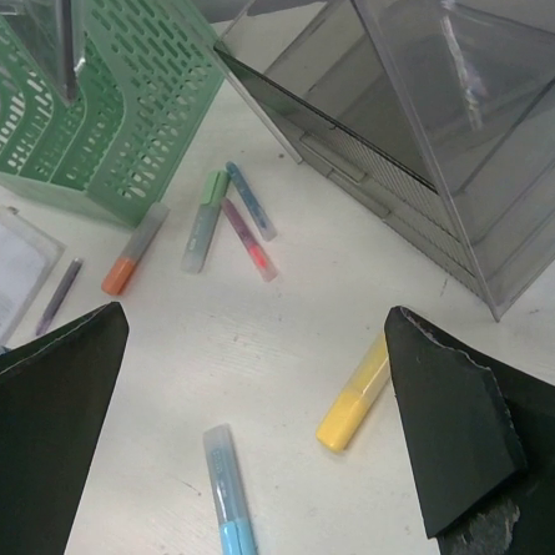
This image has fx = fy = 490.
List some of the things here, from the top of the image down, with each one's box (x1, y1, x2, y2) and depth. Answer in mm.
blue pen: [226, 162, 277, 241], 475 mm
green marker: [182, 171, 229, 273], 527 mm
purple pen: [221, 198, 278, 282], 454 mm
orange marker: [101, 202, 170, 296], 540 mm
purple pen: [35, 258, 84, 337], 606 mm
yellow marker: [316, 333, 390, 453], 351 mm
blue pen: [203, 425, 257, 555], 365 mm

